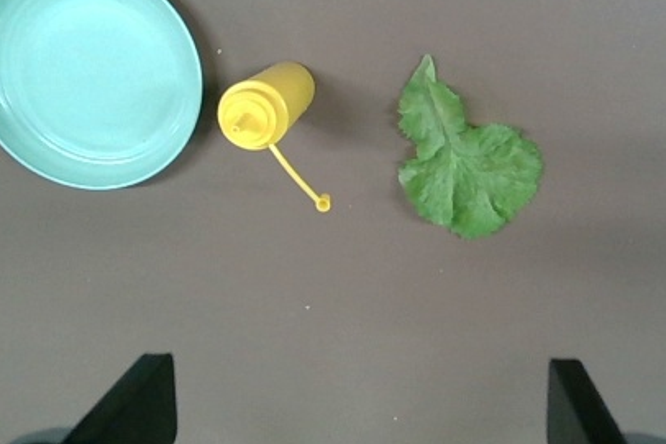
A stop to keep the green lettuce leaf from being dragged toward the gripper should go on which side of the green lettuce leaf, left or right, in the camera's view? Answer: left
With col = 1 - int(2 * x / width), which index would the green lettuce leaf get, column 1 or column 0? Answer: column 0
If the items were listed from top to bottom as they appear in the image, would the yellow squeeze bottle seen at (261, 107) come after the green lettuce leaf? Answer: no
